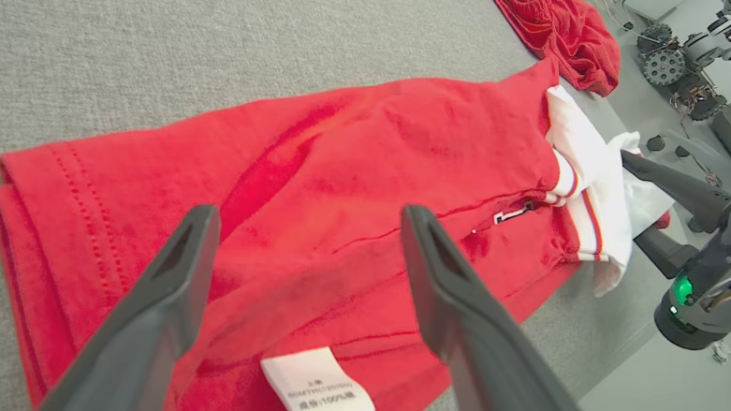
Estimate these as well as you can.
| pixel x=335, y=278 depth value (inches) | 6.5 |
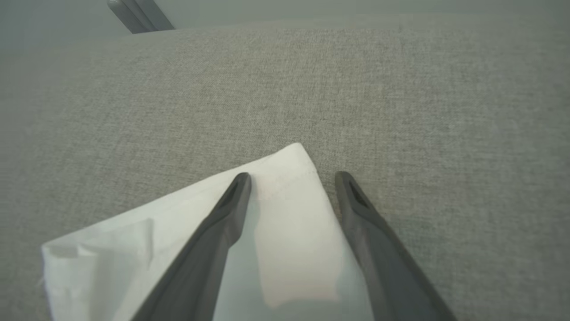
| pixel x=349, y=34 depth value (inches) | 5.7 |
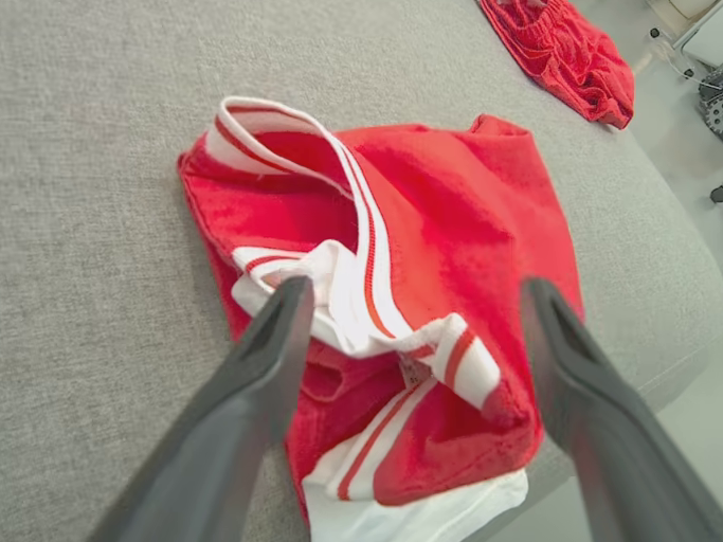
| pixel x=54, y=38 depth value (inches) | 7.5 |
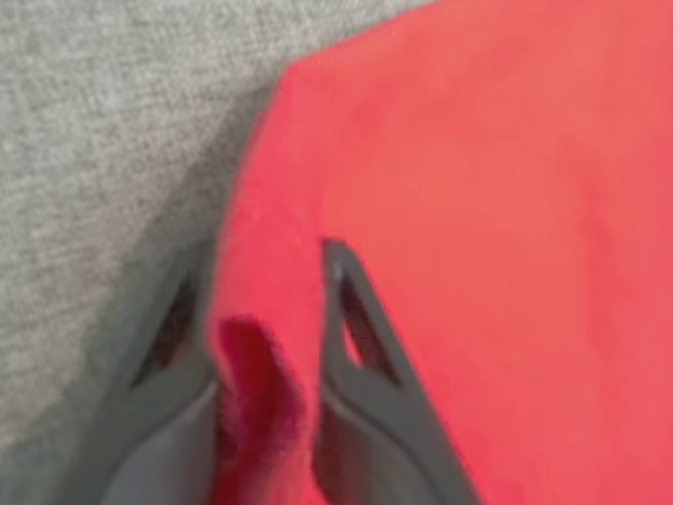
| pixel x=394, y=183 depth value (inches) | 4.6 |
